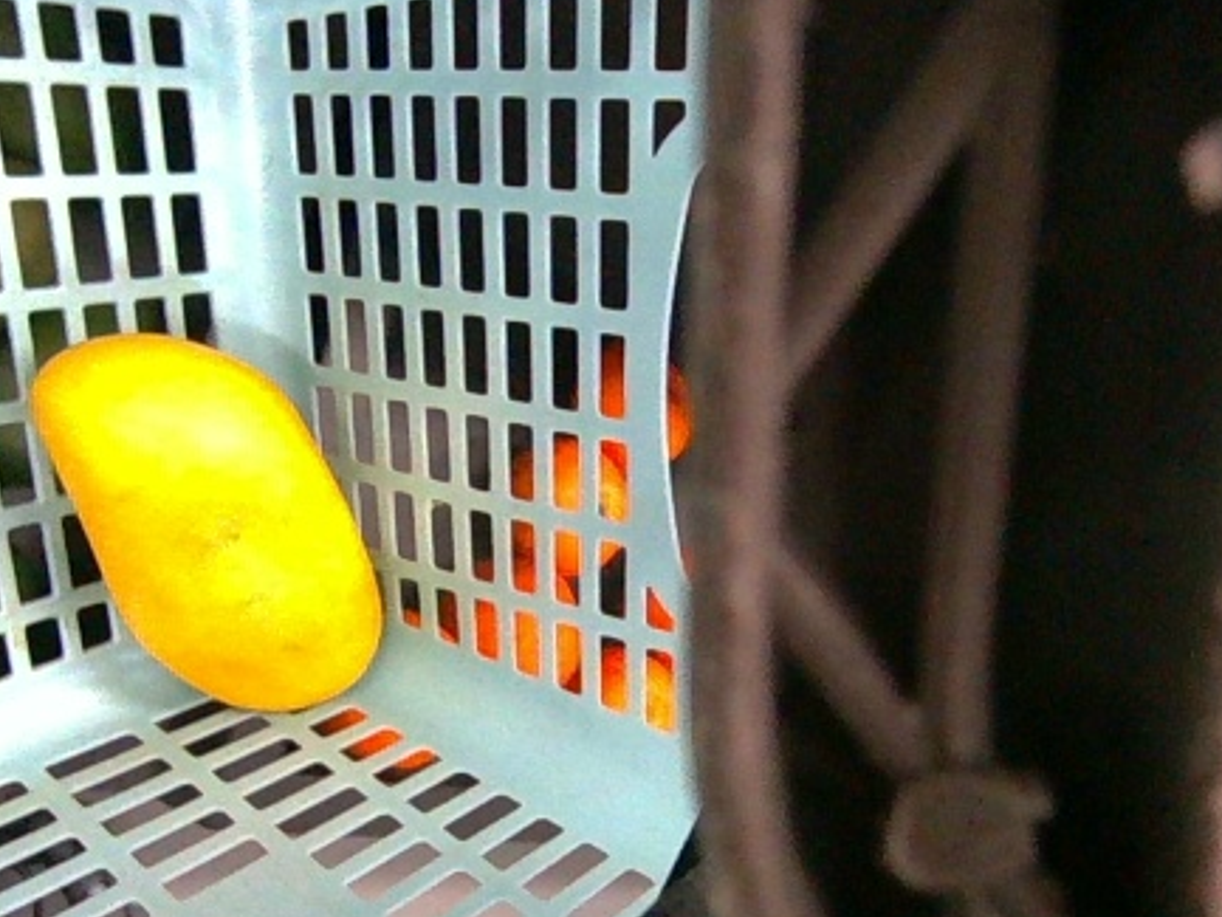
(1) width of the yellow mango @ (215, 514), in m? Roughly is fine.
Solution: 0.06 metres
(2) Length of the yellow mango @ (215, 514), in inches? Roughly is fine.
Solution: 4 inches
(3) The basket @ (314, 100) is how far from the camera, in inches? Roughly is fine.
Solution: 11 inches
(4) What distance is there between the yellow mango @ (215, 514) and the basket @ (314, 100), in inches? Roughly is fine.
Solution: 4 inches
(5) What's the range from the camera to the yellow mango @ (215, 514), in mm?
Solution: 273 millimetres
